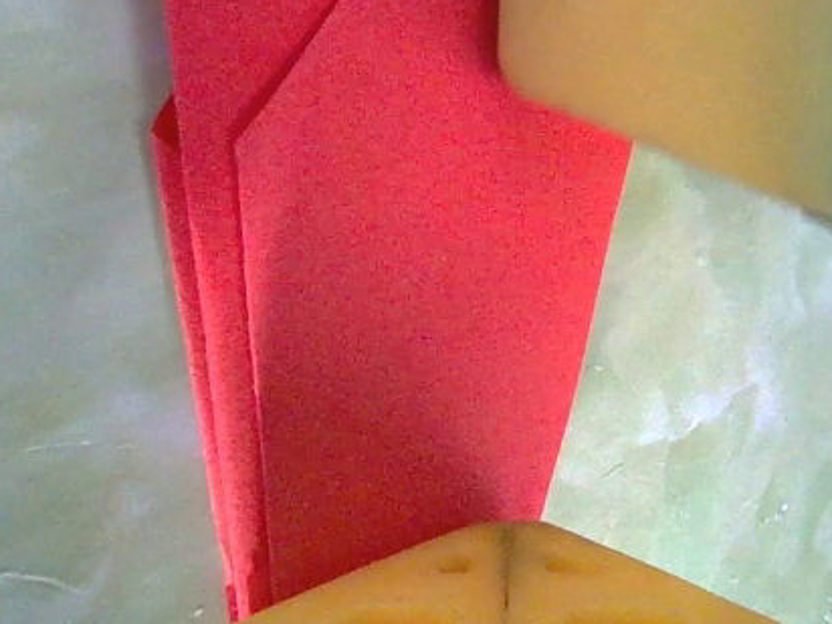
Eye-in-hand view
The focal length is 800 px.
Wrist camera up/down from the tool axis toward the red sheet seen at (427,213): up
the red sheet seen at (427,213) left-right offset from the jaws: left by 8 mm
